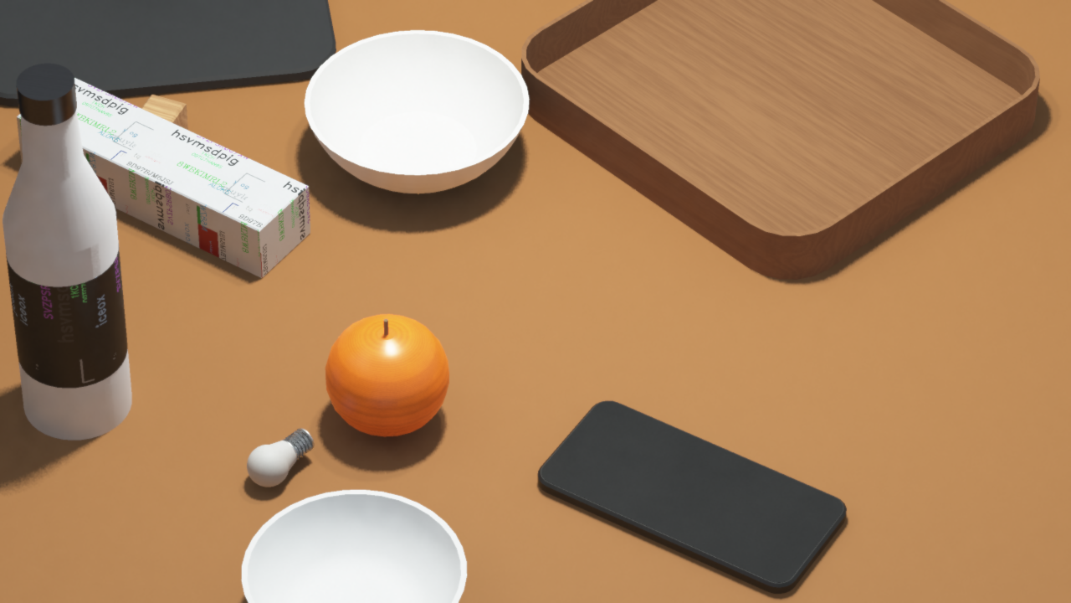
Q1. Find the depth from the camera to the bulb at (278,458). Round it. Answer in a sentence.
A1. Looking through the camera, the bulb at (278,458) is about 2.1 m away.

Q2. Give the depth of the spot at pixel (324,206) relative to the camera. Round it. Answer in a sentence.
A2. The spot at pixel (324,206) appears at a camera distance of 2.2 m.

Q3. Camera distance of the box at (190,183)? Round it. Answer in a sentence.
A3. The box at (190,183) sits 2.2 m from the camera.

